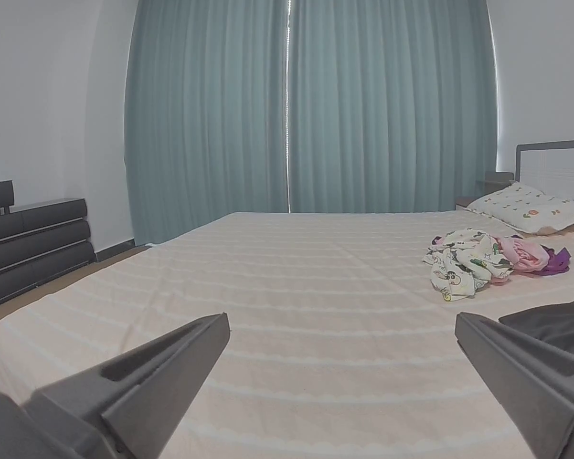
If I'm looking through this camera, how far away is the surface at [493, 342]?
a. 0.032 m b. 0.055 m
b

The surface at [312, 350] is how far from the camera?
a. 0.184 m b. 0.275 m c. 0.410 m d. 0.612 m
c

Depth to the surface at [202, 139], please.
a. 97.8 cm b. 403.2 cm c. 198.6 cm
c

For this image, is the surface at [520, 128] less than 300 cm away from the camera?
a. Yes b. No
a

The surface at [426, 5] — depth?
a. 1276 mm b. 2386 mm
a

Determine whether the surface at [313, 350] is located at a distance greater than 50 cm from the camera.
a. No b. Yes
a

